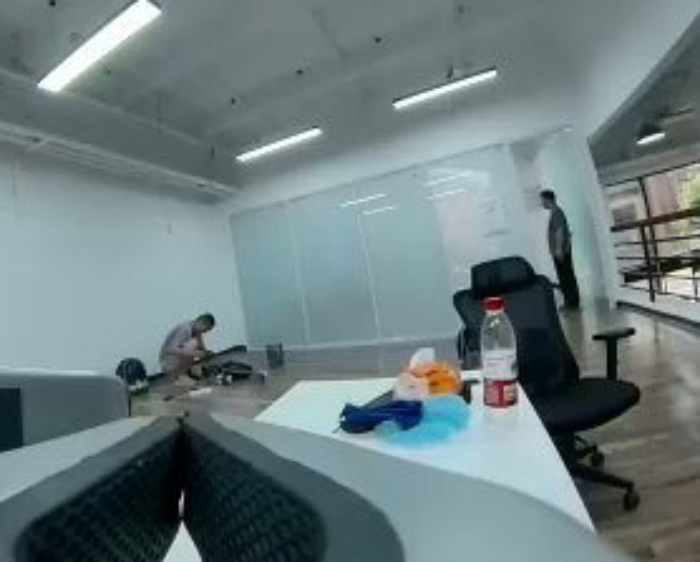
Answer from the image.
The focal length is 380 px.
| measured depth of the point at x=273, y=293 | 6.05 m |
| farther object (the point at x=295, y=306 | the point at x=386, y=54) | the point at x=295, y=306 |
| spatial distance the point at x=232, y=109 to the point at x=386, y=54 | 2.27 m |
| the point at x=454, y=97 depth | 5.36 m |
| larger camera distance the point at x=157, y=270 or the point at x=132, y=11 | the point at x=157, y=270 |
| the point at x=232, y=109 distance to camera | 5.04 m |
